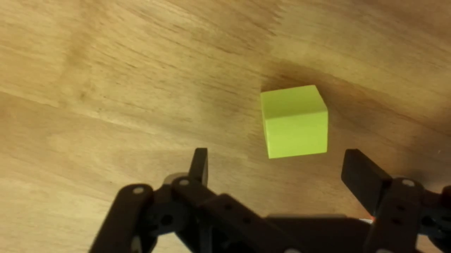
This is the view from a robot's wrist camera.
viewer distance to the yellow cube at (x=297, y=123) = 140 mm
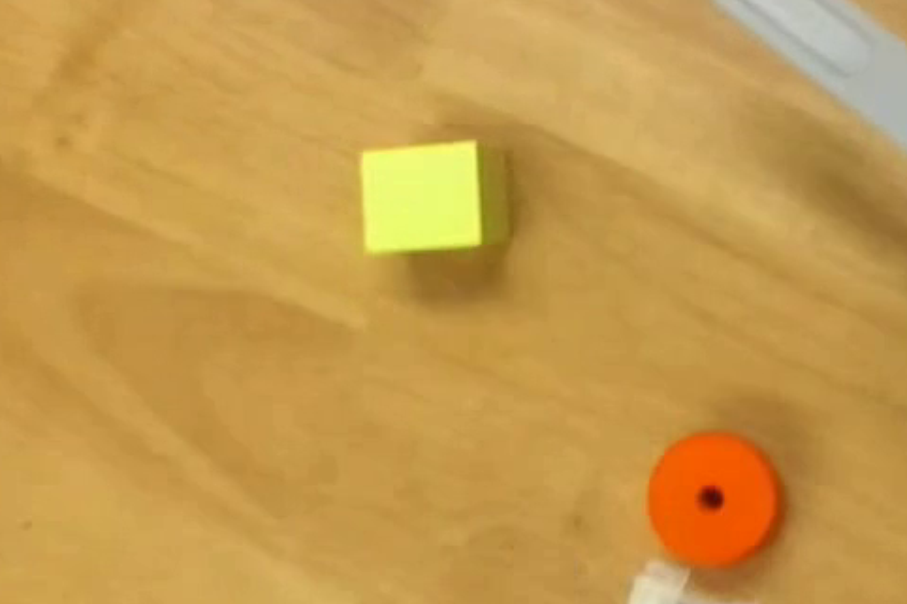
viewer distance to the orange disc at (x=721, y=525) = 375 mm
